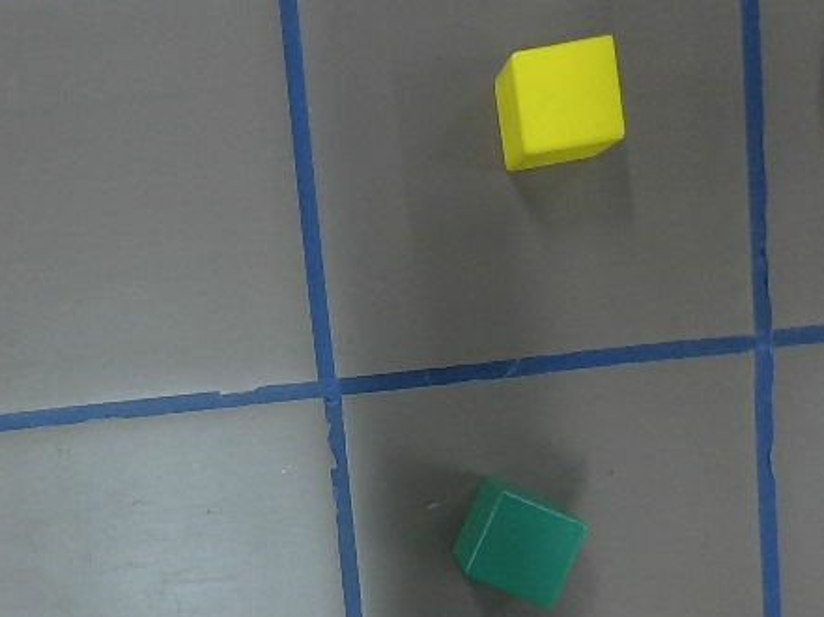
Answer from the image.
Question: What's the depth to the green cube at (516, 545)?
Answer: I'd say 44.9 centimetres.

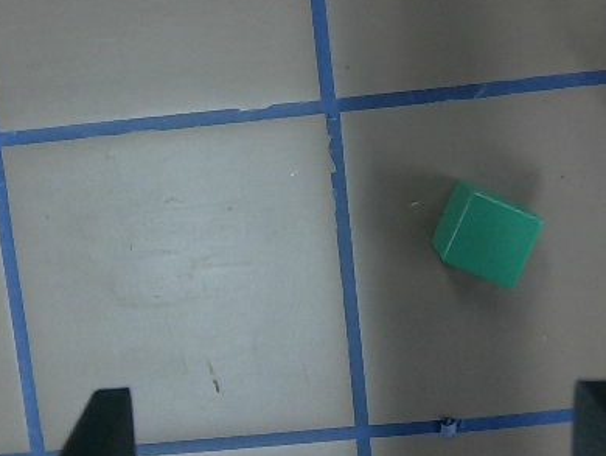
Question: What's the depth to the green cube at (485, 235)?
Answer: I'd say 45.2 centimetres.

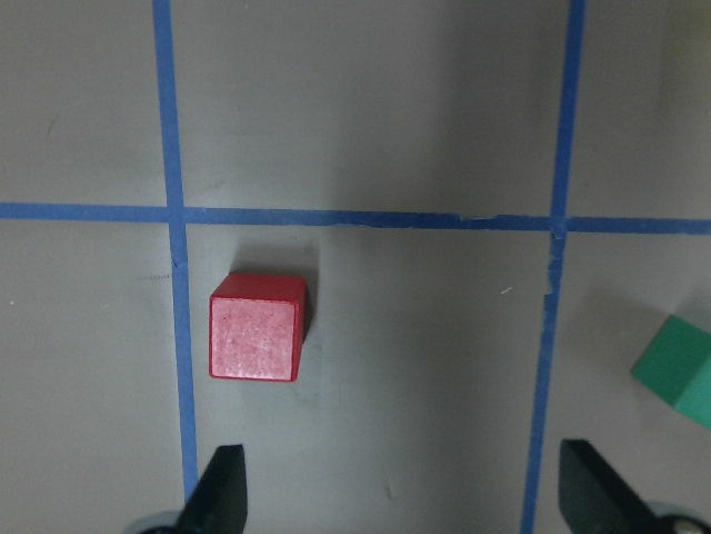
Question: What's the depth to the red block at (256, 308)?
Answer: I'd say 28.0 centimetres.

